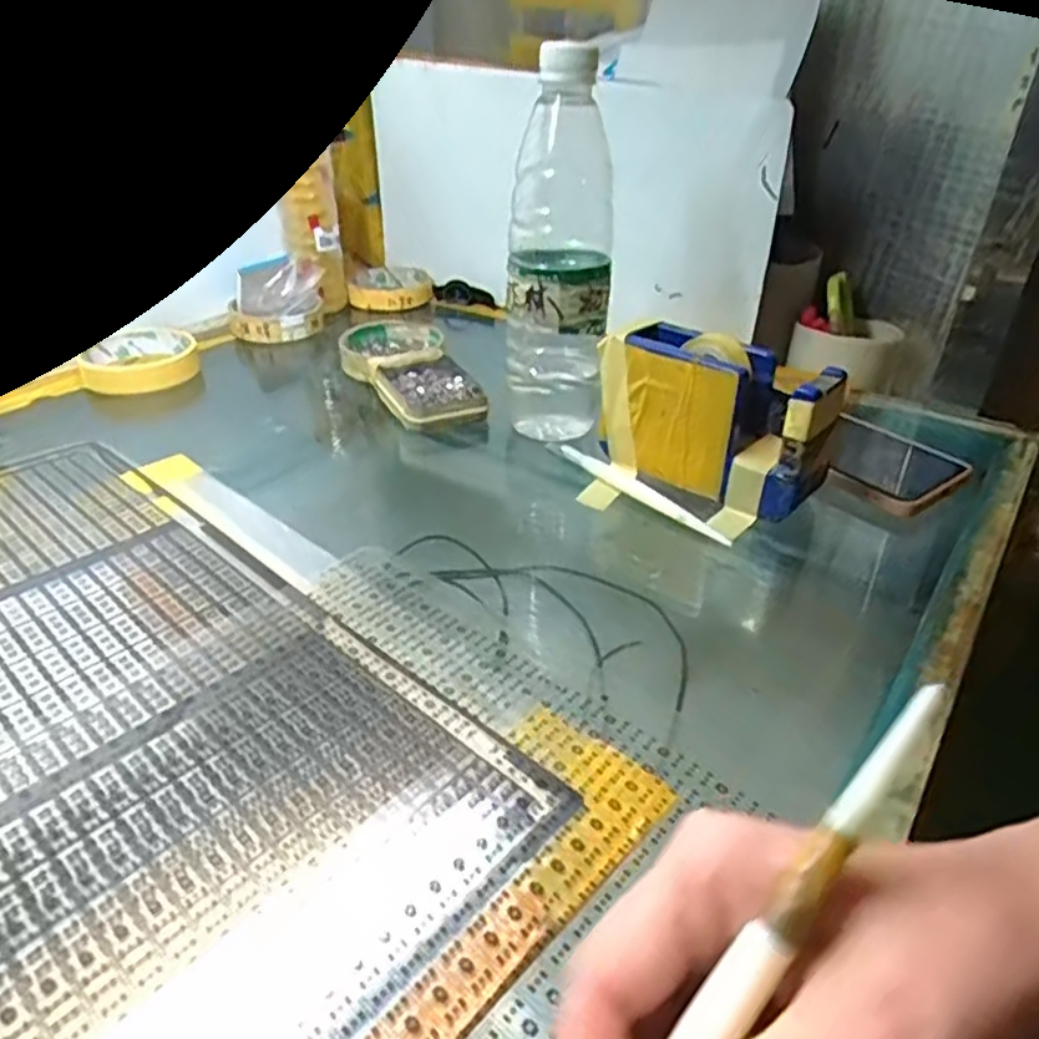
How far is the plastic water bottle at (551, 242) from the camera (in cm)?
47.4
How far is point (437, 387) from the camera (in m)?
0.555
